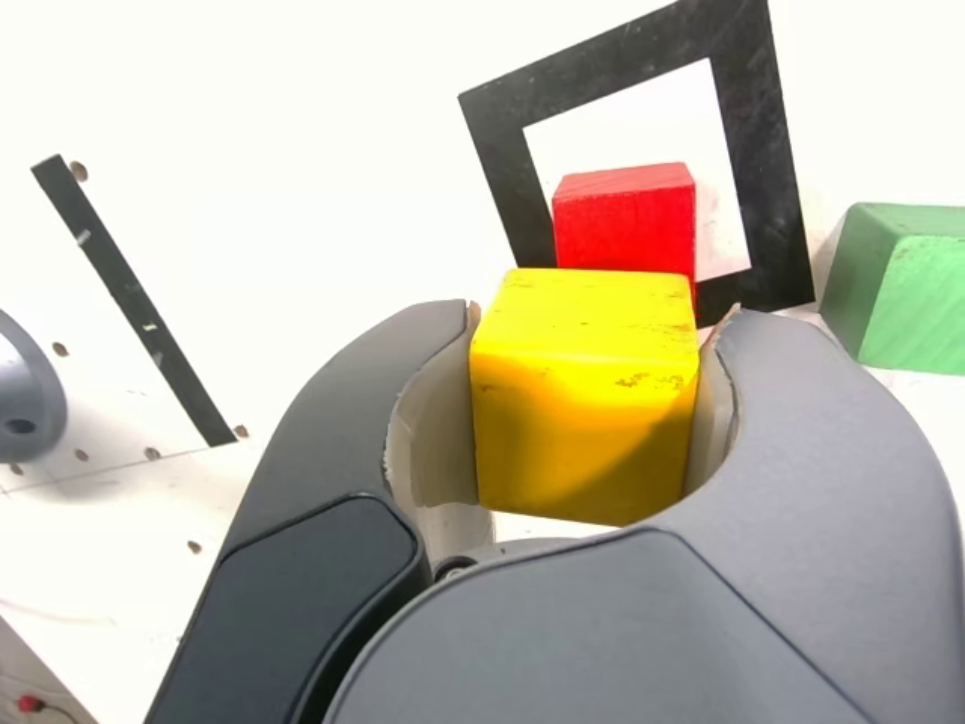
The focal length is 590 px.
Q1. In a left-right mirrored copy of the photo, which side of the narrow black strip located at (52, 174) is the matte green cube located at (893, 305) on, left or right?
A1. left

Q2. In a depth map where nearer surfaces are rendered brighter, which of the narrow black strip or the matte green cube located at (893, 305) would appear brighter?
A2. the matte green cube

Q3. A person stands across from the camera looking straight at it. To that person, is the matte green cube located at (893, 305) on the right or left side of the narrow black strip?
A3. left

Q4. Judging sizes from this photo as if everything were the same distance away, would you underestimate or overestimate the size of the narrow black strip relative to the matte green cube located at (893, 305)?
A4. underestimate

